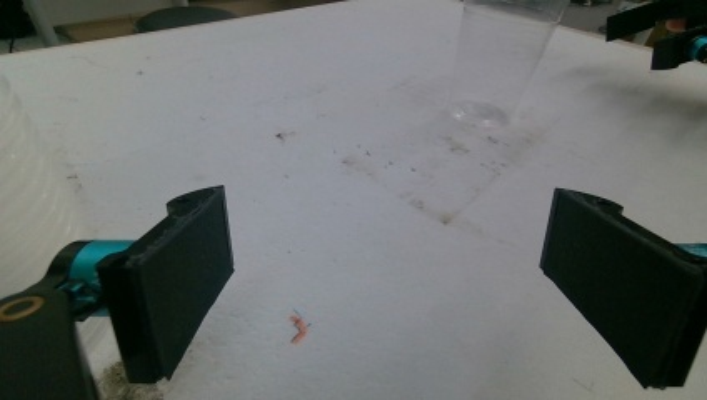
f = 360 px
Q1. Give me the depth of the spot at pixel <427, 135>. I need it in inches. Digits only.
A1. 9.8

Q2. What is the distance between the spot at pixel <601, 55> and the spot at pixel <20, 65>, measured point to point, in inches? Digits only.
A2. 23.3

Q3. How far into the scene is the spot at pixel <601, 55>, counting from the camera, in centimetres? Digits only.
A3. 44.1

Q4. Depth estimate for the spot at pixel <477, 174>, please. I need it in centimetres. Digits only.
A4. 21.9

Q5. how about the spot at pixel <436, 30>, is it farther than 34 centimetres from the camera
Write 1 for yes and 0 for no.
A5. 1

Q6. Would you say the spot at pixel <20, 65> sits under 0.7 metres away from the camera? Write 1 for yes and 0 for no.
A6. 1

